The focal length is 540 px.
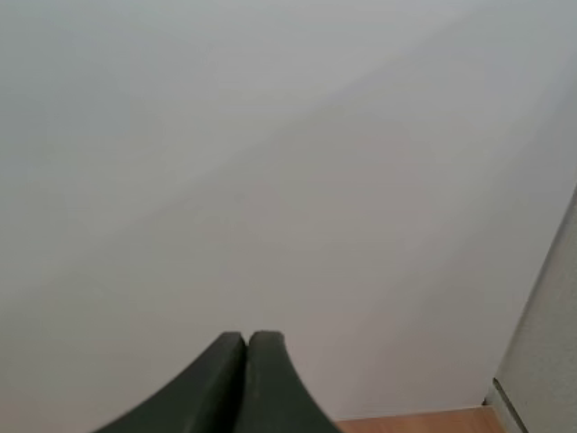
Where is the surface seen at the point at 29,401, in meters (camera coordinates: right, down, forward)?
(-0.275, 0.197, 0.581)

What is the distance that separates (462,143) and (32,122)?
0.358 metres

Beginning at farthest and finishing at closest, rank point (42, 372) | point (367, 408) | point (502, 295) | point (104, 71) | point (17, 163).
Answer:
point (367, 408) → point (502, 295) → point (42, 372) → point (17, 163) → point (104, 71)

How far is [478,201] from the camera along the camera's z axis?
52.0 centimetres

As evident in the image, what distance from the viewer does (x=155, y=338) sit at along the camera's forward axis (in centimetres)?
55.6

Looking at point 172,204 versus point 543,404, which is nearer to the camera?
point 172,204

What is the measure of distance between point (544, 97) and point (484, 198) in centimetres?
10.9

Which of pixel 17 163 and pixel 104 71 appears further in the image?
pixel 17 163

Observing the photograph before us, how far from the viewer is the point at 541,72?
45.1 centimetres

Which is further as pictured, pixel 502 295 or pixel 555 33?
pixel 502 295

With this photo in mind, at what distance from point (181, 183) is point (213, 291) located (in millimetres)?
126

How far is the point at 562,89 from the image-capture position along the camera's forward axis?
46.3cm

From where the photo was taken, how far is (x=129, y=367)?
573mm

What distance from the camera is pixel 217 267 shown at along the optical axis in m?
0.516

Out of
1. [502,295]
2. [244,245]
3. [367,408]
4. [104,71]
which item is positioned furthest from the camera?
[367,408]

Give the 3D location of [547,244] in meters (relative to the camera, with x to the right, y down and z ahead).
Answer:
(0.279, 0.030, 0.566)

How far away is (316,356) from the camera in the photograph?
1.998 ft

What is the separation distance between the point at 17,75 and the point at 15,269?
18.1cm

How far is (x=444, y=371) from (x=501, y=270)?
0.163 metres

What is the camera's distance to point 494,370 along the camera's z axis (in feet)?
2.220

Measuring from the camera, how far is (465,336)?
0.631m

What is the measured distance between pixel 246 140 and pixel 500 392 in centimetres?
48.7

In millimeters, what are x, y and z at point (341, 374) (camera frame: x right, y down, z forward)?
(62, 186, 633)
